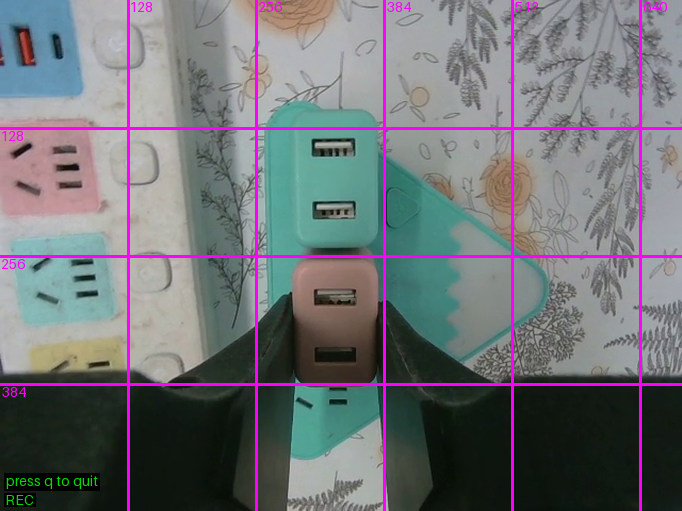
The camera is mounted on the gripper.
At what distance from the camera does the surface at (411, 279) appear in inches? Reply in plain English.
Looks like 6.7in.

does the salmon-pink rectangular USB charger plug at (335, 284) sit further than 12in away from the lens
No.

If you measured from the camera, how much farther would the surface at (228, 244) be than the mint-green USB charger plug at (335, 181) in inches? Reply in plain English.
Depth difference is 3.0in.

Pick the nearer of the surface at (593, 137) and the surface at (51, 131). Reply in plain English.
Going with the surface at (51, 131).

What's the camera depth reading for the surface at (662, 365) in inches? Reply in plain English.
It's roughly 9.9in from the lens.

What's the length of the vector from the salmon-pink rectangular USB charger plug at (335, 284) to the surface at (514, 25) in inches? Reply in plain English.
6.7in or so.

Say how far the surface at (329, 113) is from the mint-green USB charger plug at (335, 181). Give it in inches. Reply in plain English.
~0.8in

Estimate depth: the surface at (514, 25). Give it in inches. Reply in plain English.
Roughly 8.0in.

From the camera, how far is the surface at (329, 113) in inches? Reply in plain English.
4.7in, roughly.

